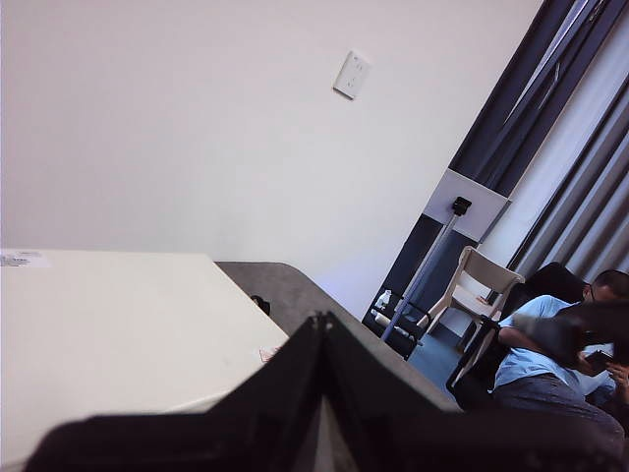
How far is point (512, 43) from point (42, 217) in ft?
4.465

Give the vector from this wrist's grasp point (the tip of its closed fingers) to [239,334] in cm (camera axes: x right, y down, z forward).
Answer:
(-7.7, 6.1, 28.7)

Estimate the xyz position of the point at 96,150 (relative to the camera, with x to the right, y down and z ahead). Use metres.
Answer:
(-0.346, -0.132, 0.689)

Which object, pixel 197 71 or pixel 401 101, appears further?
pixel 401 101

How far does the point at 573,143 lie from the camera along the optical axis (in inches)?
109.49

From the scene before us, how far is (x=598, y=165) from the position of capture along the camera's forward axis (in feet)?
8.969

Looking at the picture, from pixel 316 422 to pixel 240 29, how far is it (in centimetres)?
75.5

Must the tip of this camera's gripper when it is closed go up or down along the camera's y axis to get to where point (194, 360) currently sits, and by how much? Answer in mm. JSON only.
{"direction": "down", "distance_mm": 67}

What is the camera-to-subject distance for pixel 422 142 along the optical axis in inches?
53.22

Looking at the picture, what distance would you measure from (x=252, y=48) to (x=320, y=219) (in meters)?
0.524

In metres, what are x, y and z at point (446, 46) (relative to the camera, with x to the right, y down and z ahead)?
(0.322, -0.494, 1.164)

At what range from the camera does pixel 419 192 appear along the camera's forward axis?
4.994 feet

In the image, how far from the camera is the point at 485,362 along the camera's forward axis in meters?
2.029

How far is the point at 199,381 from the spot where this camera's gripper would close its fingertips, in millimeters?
240

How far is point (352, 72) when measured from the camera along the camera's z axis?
0.977m

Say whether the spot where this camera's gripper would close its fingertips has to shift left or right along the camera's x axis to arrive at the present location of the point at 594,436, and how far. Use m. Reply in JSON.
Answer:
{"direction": "right", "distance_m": 0.031}

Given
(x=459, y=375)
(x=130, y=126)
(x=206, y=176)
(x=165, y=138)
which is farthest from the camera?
(x=459, y=375)

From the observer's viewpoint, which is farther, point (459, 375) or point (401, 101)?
point (459, 375)

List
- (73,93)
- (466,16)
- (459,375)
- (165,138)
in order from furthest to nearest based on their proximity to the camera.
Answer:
1. (459,375)
2. (466,16)
3. (165,138)
4. (73,93)

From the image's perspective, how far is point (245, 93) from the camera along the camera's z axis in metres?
0.819

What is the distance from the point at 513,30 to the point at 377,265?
85.7 cm

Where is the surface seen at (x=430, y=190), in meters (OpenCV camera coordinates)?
(0.383, -0.164, 1.577)

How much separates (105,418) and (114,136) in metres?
0.727

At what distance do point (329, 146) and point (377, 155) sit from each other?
213 mm

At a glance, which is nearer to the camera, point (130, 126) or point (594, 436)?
point (594, 436)

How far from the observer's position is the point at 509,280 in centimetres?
266.2

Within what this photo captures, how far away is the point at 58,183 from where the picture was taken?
0.676m
